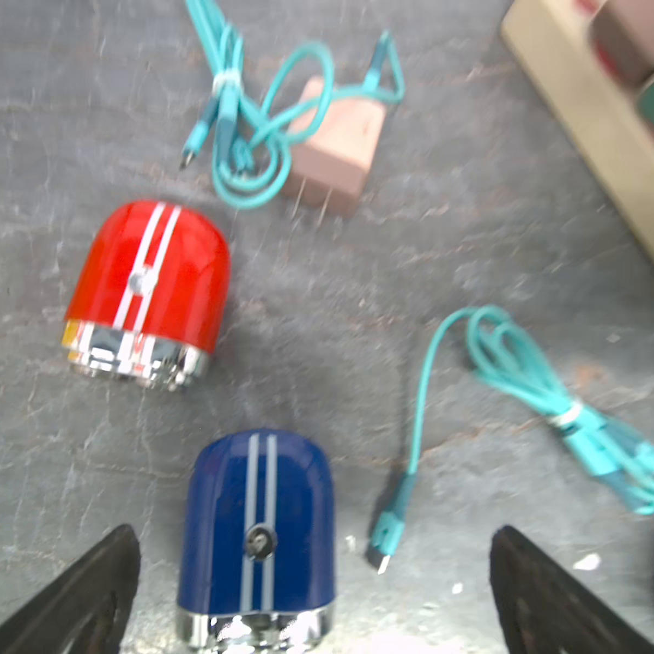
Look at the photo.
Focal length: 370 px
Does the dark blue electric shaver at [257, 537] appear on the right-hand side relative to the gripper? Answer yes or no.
No.
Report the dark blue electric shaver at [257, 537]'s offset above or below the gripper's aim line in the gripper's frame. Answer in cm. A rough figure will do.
Down: 3 cm.
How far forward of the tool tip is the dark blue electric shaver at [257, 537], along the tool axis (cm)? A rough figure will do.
2 cm.
